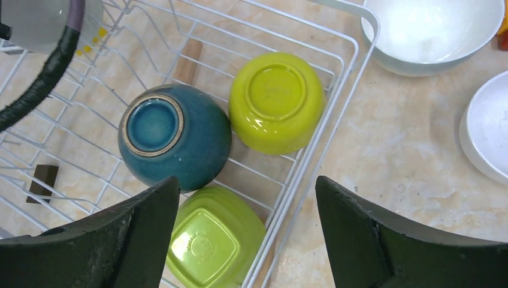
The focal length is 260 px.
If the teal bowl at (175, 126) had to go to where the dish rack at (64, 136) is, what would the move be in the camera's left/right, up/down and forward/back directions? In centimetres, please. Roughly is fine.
left: 24, then down: 0, then forward: 18

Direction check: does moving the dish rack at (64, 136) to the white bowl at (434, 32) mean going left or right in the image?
right

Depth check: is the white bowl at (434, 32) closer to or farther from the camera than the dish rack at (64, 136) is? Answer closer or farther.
closer

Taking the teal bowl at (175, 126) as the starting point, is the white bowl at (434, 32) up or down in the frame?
up

